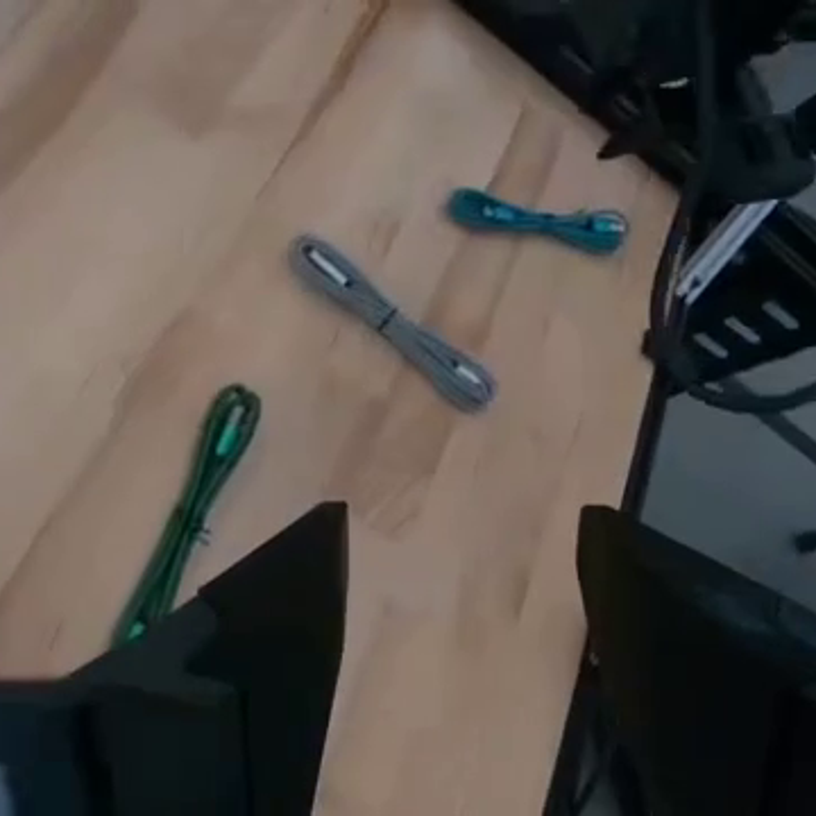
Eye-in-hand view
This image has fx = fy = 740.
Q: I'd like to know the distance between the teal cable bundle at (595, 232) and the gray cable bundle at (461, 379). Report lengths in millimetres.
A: It's about 195 mm.
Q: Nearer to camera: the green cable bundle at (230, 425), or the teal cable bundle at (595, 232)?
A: That would be the green cable bundle.
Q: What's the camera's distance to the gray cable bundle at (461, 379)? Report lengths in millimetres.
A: I'd estimate 493 mm.
